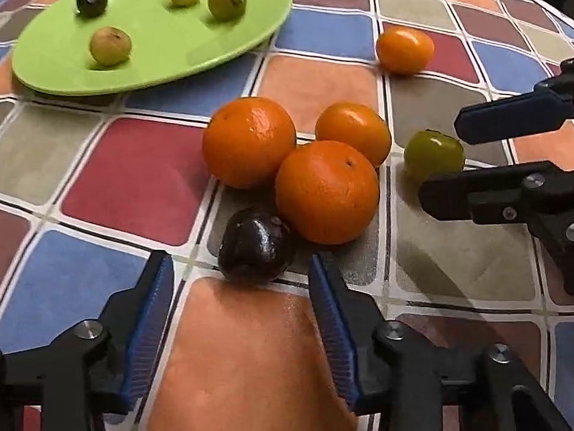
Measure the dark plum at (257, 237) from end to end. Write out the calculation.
Real span ~ 2.7 cm
Endpoints: (254, 281), (260, 206)
Apparent span = sqrt((260 - 254)**2 + (281 - 206)**2) = 75 px
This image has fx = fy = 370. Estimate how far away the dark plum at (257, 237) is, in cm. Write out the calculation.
Distance from the camera = focal length * real span / apparent span = 370 * 2.7 / 75 = 13.3 cm
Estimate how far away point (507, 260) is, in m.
0.128
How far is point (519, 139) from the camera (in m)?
0.174
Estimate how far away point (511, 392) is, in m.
0.050
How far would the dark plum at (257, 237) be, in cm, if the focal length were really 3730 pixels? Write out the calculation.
Distance from the camera = focal length * real span / apparent span = 3730 * 2.7 / 75 = 134.3 cm
